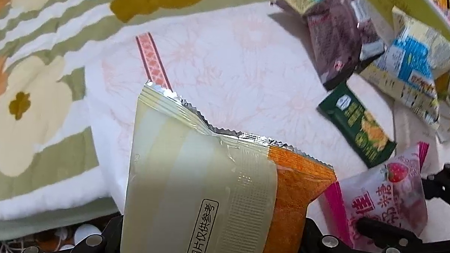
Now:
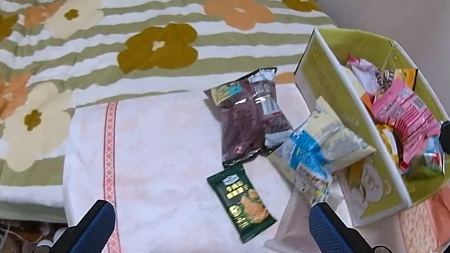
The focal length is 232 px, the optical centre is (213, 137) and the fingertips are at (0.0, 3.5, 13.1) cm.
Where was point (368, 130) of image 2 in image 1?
out of view
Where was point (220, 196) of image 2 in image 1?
[340, 125]
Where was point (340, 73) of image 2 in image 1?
out of view
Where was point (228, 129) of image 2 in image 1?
[327, 38]
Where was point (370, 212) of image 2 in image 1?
out of view
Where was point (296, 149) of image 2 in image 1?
[406, 57]
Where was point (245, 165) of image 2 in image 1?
[348, 83]
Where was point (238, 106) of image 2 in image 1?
[334, 11]
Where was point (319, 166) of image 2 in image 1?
[431, 74]
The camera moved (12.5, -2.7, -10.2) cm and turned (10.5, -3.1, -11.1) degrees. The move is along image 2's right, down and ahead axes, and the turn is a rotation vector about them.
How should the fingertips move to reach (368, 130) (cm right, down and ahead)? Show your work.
Same point in image 1: out of view, so can't triangulate
Estimated depth ≈ 24.3 cm
Right of the camera ≈ 19.5 cm
Down from the camera ≈ -0.9 cm
Offset = (right, down, depth) - fingertips = (19.5, -0.9, 24.3) - (0.0, 3.5, 13.1) = (19.5, -4.4, 11.2) cm
Between the fingers? no
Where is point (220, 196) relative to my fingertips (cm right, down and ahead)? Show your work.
Same point in image 1: (340, 125)
Lens distortion: too large to triangulate
Estimated depth ≈ 29.6 cm
Right of the camera ≈ 0.9 cm
Down from the camera ≈ 7.7 cm
Offset = (right, down, depth) - fingertips = (0.9, 7.7, 29.6) - (0.0, 3.5, 13.1) = (0.9, 4.2, 16.5) cm
Between the fingers? no
